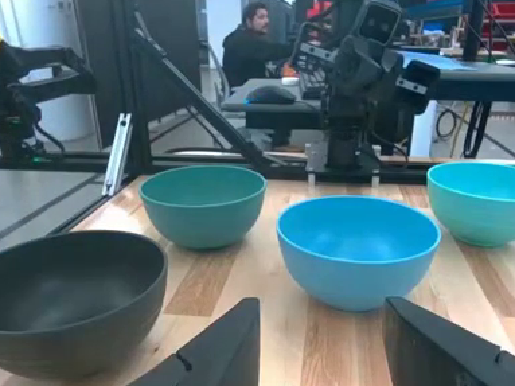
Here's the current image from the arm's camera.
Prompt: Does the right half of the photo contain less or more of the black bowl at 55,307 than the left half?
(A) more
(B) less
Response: (B) less

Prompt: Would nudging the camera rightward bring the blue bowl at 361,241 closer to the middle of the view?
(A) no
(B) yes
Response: (B) yes

